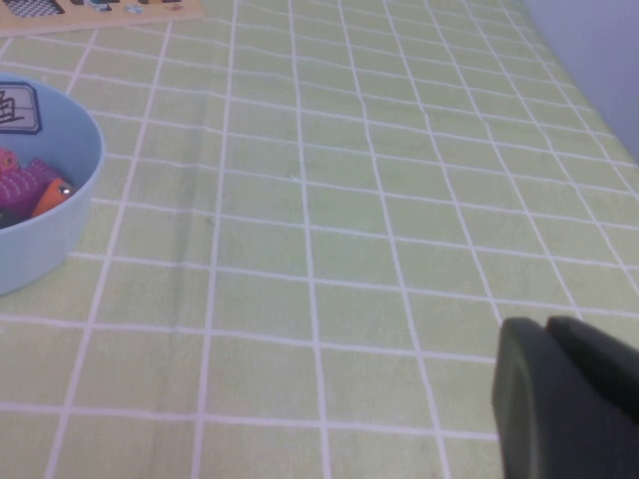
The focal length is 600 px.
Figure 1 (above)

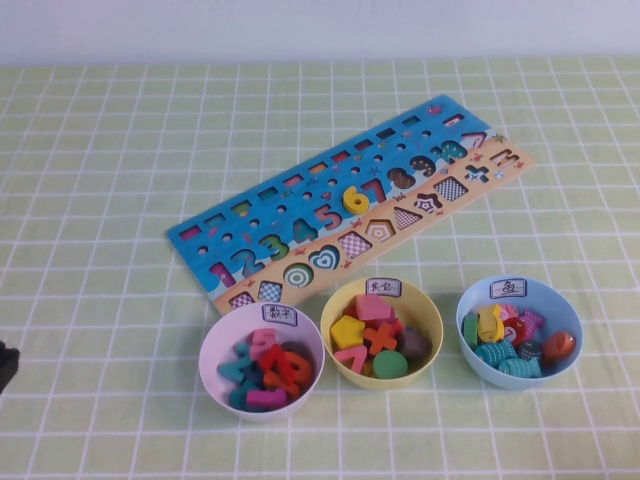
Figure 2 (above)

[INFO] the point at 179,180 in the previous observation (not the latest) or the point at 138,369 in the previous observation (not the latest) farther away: The point at 179,180 in the previous observation (not the latest).
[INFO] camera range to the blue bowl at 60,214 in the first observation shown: 25.5 cm.
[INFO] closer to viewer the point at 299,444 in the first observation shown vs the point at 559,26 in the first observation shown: The point at 299,444 in the first observation shown.
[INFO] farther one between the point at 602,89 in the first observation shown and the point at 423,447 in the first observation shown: The point at 602,89 in the first observation shown.
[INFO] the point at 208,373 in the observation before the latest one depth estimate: 26.3 cm.
